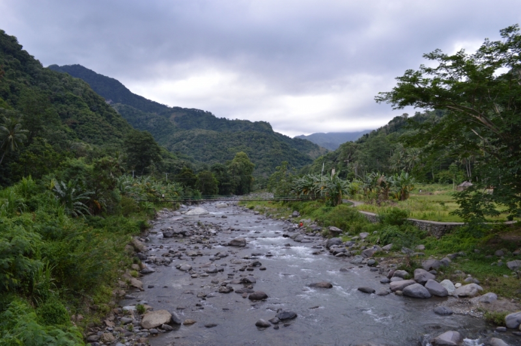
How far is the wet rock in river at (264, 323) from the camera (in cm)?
777.3
